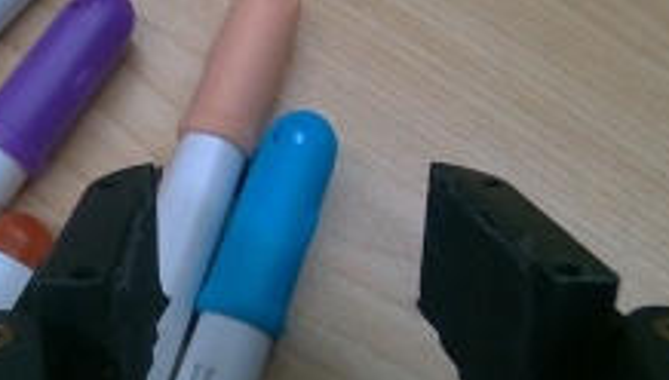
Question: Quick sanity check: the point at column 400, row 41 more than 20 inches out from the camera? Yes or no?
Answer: No

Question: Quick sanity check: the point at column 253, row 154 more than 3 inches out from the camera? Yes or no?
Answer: Yes

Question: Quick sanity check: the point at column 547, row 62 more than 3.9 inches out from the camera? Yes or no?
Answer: Yes

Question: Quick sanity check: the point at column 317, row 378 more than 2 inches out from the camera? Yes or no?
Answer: Yes

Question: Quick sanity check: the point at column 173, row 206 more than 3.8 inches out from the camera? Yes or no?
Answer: Yes

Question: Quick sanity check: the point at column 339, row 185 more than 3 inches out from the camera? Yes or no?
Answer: Yes

